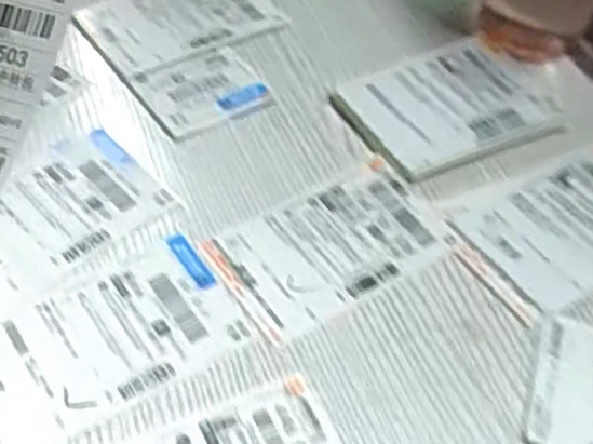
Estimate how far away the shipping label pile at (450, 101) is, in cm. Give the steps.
Endpoints: (360, 137), (570, 62)
Actual span ≈ 14.3 cm
Span in the image = √((570 − 360)² + (137 − 62)²) = 223 px
Focal length ≈ 770 px
Distance from the camera = focal length × actual span ÷ span in the image = 770 × 14.3 ÷ 223 = 49.4 cm
